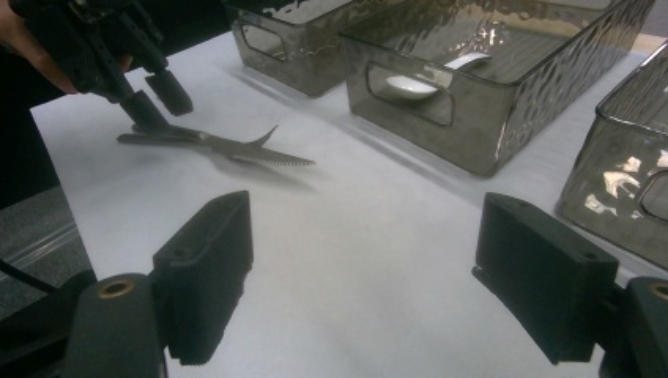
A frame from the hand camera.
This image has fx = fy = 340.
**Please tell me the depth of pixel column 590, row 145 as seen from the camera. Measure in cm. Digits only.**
17.7

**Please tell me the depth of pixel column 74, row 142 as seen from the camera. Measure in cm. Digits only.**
36.0

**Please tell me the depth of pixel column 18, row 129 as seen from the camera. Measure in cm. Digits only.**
107.0

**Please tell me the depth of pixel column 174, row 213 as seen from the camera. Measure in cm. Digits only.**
26.7

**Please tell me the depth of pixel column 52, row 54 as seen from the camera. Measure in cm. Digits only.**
22.8

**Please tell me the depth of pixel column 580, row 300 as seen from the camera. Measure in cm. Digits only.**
6.8

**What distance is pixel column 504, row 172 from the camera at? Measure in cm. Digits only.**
25.1

